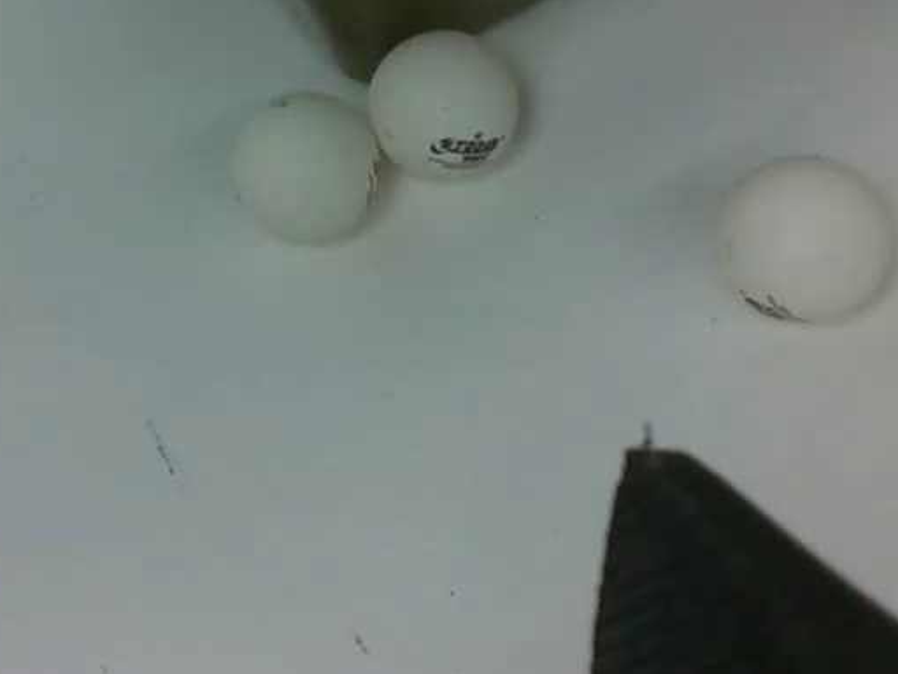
The scene depth at the white table tennis ball located at (441,93) is 40.2 centimetres.
Edge to edge, the white table tennis ball located at (441,93) spans 3.9 centimetres.
